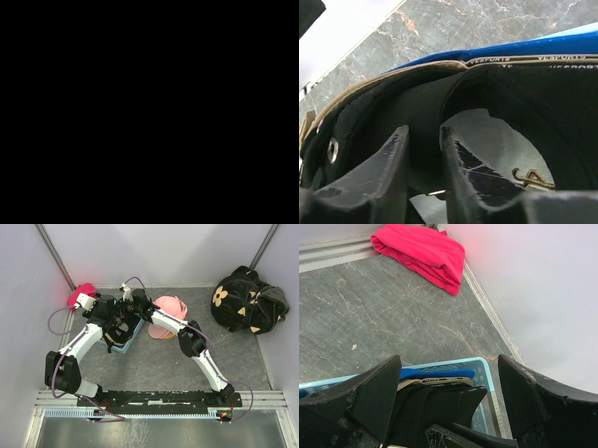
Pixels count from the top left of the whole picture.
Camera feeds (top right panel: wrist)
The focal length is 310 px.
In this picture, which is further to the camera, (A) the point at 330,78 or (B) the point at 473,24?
(A) the point at 330,78

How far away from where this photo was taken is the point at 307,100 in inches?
19.43

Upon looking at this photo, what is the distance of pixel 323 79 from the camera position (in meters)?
0.483

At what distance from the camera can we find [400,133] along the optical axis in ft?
0.432

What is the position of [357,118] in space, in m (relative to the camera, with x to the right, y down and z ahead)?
(-0.051, 0.004, 0.171)

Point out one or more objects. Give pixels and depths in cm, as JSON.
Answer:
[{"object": "bright blue cap", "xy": [556, 42], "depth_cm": 16.4}, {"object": "black cap", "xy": [556, 117], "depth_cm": 15.3}]

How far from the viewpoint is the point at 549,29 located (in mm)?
288

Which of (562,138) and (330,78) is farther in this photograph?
(330,78)

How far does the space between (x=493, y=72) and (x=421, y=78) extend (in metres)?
0.042

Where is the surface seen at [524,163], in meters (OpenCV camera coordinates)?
(0.040, 0.027, 0.166)

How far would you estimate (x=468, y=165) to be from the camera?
0.098m

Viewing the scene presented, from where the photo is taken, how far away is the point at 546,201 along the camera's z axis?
1.37 inches

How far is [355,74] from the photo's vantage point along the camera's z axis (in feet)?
1.437

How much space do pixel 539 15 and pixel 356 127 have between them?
0.701 feet

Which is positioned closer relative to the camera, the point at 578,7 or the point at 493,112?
the point at 493,112

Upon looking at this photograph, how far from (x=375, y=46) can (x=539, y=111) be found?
0.326m

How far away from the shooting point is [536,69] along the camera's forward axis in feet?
0.524

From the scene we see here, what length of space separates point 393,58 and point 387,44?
0.028 metres
